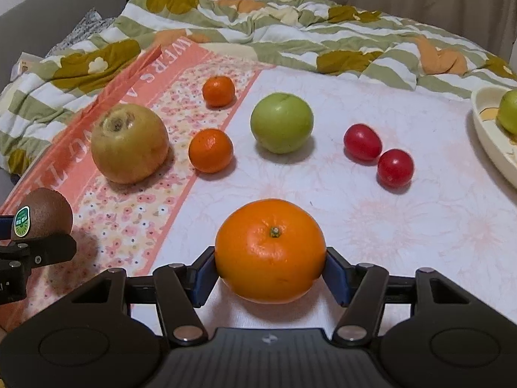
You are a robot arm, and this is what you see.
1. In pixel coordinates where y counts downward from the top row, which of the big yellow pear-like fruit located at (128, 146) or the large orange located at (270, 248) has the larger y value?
the large orange
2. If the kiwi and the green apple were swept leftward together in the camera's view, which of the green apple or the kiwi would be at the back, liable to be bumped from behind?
the green apple
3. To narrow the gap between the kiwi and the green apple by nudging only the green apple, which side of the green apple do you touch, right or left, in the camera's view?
right
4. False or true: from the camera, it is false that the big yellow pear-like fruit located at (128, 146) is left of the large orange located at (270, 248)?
false
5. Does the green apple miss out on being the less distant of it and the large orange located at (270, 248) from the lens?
yes
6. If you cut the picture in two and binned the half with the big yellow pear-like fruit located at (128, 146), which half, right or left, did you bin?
left
